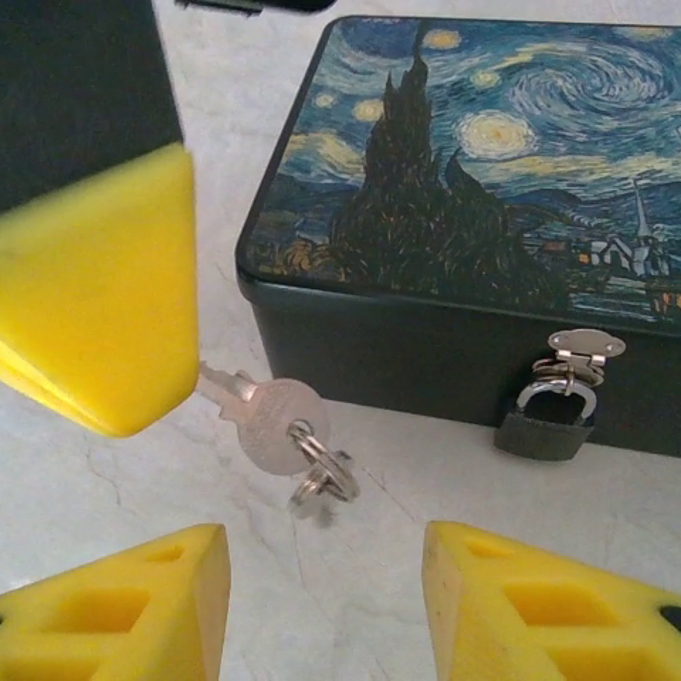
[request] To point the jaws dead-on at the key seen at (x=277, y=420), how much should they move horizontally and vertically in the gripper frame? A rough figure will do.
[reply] left by 8 mm / up by 18 mm
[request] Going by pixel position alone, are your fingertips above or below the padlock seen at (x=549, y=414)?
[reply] below
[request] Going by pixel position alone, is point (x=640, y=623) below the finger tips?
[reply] yes
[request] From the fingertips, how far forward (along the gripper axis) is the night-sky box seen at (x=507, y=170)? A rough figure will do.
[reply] ~150 mm
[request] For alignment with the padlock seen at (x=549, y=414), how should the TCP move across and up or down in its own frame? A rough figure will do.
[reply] right by 85 mm / down by 43 mm
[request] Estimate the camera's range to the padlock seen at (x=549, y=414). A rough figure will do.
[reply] ~206 mm
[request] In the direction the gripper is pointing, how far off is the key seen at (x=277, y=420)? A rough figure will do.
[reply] ~12 mm
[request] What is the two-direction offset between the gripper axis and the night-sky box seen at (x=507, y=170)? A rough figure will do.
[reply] right by 71 mm / up by 38 mm
